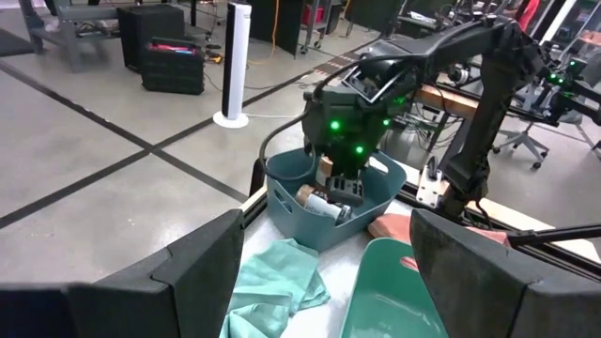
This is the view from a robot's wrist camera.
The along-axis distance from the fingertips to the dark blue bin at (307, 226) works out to 15in.
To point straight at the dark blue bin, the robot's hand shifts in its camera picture down.
